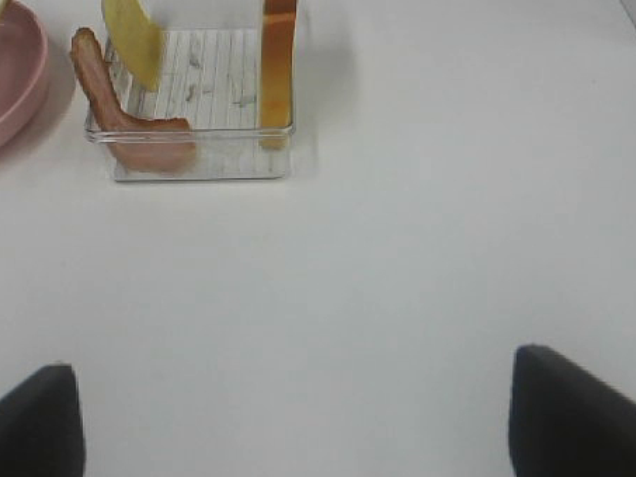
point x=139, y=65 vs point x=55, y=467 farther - Point x=139, y=65
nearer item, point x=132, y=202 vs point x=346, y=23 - Point x=132, y=202
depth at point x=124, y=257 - 43.0 centimeters
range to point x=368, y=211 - 45.6 centimeters
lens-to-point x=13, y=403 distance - 9.9 centimeters
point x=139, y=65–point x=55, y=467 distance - 45.2 centimeters
